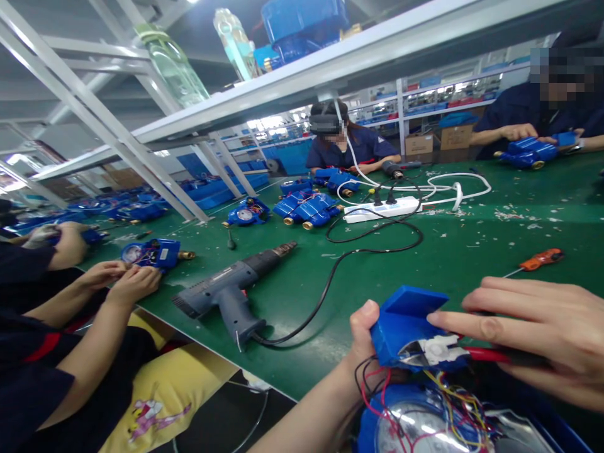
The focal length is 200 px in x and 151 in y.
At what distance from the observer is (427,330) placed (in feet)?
0.48

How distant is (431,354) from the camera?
120 mm

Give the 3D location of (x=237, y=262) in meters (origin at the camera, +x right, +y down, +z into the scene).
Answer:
(-0.136, 0.105, 0.467)

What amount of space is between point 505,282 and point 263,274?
1.433 ft

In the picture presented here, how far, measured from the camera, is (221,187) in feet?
5.00

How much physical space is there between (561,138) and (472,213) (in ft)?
1.88

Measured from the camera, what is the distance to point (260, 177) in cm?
148.4

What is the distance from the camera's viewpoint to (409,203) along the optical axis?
1.886 ft

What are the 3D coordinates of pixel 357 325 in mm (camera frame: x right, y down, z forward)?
(46, 108, 159)

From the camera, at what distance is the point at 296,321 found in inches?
13.61

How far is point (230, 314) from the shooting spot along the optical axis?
1.205ft

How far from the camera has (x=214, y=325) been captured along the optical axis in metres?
0.41

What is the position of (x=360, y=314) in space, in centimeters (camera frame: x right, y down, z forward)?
(4.9, 9.8, 16.0)

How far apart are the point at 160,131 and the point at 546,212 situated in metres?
1.12

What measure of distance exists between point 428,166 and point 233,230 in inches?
38.92

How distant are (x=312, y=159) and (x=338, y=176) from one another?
0.55 m

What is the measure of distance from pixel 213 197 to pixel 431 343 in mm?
1379

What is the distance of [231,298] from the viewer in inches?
15.85
